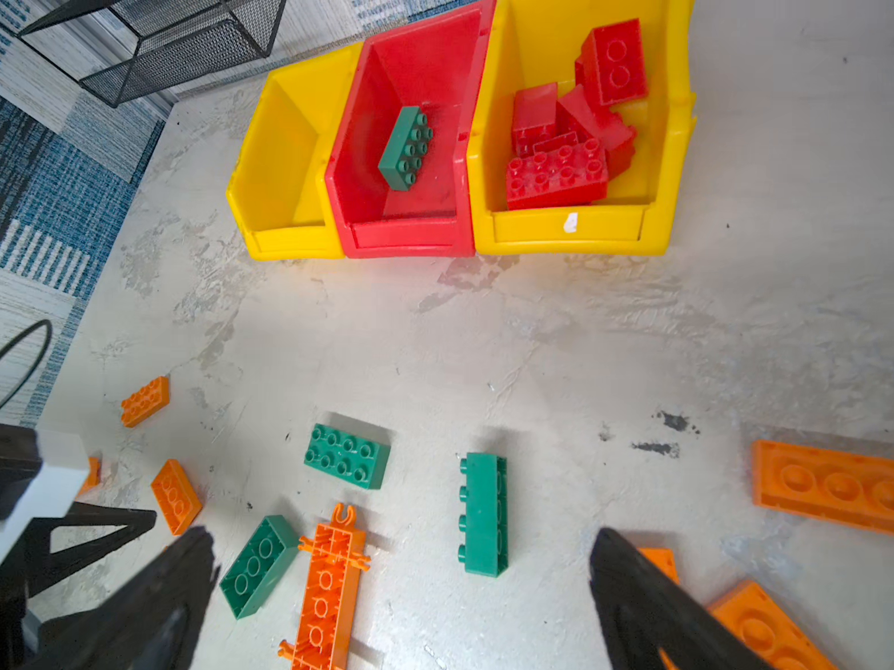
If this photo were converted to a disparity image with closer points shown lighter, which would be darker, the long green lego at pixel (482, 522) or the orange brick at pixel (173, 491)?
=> the orange brick
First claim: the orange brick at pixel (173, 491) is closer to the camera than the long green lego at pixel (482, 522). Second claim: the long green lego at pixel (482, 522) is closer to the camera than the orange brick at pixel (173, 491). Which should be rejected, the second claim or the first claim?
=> the first claim
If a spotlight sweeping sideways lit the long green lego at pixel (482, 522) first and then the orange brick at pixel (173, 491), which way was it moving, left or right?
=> left
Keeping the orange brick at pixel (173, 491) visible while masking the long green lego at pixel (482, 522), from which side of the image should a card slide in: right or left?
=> right
